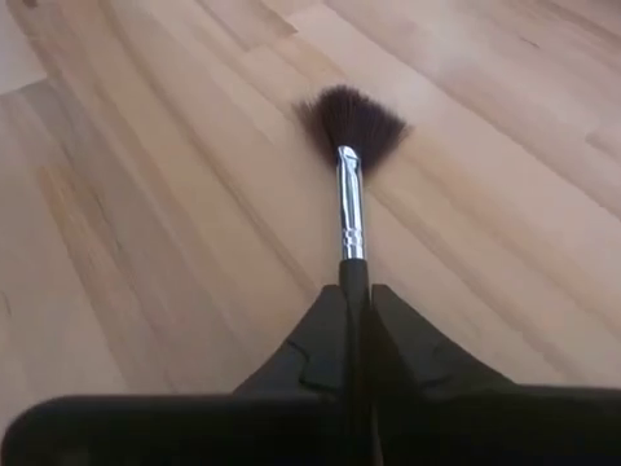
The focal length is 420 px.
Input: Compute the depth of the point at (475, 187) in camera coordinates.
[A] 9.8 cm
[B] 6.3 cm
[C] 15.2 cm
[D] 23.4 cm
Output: A
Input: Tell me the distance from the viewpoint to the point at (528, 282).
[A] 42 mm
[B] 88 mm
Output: B
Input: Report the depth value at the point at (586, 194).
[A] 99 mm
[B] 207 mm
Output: A
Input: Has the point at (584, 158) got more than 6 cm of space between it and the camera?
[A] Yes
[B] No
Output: A
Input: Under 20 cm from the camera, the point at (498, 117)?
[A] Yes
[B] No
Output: A
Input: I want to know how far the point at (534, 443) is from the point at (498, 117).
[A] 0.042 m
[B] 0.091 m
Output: B
